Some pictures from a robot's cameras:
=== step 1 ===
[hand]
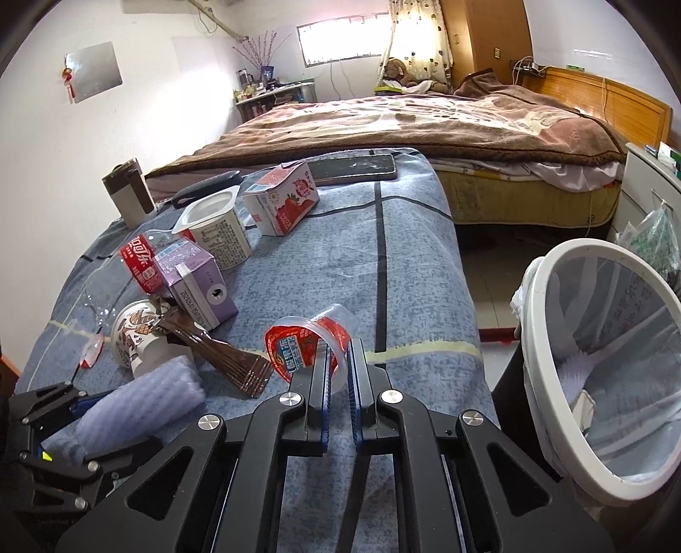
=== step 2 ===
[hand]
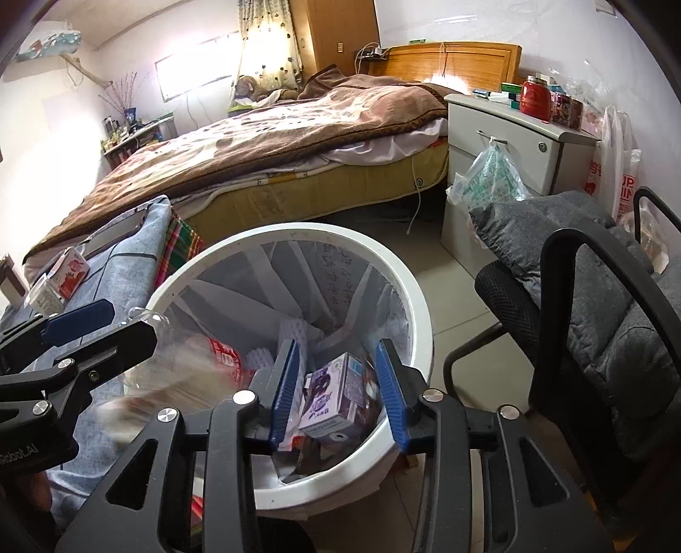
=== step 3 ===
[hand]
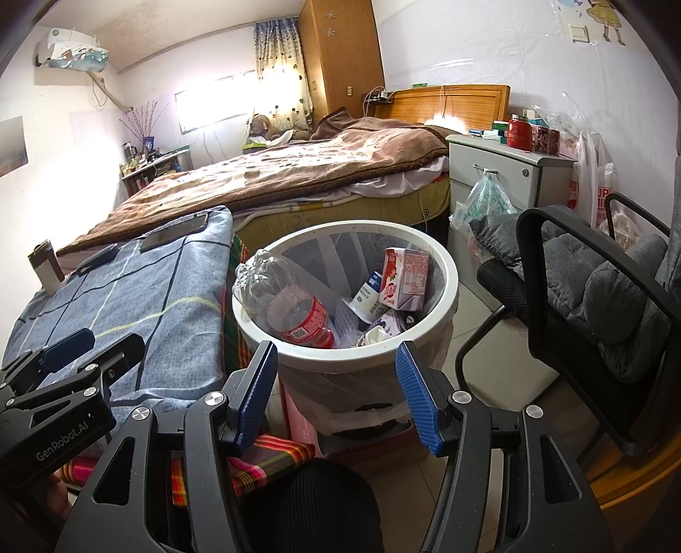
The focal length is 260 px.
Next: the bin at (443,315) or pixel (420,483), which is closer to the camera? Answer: bin at (443,315)
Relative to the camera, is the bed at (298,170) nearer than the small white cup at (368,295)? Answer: nope
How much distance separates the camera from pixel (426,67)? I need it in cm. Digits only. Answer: 123
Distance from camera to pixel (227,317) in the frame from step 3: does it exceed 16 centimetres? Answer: yep
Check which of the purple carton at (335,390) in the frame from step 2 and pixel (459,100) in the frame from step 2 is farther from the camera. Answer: pixel (459,100) in the frame from step 2
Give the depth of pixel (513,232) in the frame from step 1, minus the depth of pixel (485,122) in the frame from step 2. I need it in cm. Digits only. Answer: 39
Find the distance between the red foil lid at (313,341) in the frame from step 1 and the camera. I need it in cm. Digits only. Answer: 12
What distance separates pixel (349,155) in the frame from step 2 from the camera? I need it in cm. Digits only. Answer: 68
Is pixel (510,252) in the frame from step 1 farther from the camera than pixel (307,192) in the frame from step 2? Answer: yep
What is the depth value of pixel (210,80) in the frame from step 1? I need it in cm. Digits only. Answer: 163
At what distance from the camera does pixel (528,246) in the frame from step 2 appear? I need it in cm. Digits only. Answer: 27
